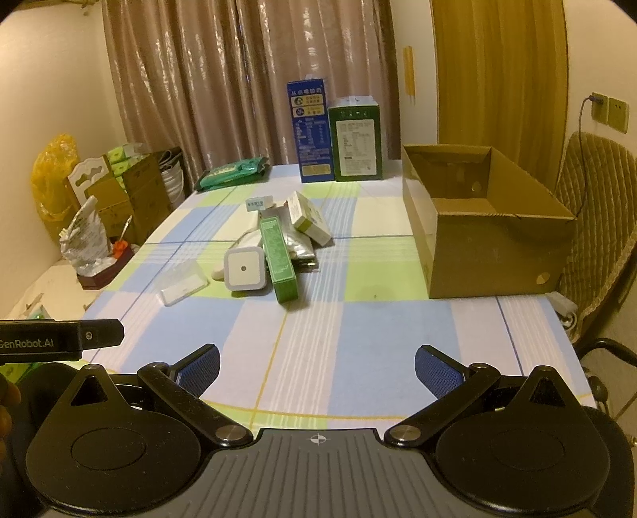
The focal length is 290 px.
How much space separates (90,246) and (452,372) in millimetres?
1435

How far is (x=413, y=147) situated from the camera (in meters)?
0.561

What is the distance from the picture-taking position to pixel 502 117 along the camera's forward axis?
71.0 cm

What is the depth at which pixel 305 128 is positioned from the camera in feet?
2.241

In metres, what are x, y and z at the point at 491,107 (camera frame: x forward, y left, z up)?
(0.700, -0.541, 0.521)

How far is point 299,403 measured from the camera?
0.293 meters

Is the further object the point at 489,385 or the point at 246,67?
the point at 246,67

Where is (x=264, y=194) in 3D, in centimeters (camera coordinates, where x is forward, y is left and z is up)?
(75.3, 13.6, 21.3)

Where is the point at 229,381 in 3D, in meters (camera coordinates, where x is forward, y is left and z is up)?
(0.322, 0.102, -0.122)

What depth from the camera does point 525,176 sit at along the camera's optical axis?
0.406 m

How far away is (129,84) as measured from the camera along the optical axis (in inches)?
55.87

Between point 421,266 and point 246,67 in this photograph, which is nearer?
point 421,266

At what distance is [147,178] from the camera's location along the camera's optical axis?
4.250ft

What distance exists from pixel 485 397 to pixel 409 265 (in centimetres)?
40.1

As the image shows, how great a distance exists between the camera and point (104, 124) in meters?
1.492

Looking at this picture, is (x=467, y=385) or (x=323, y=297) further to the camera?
(x=323, y=297)

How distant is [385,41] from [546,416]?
1738mm

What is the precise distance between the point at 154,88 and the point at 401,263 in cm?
195.3

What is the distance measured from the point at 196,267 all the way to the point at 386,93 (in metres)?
1.431

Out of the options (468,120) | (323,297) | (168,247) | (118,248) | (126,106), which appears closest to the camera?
(323,297)

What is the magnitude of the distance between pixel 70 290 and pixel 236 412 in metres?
1.278

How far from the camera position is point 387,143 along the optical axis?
1551 millimetres

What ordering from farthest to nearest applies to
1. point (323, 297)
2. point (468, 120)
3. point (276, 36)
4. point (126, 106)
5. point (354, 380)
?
1. point (126, 106)
2. point (276, 36)
3. point (468, 120)
4. point (323, 297)
5. point (354, 380)
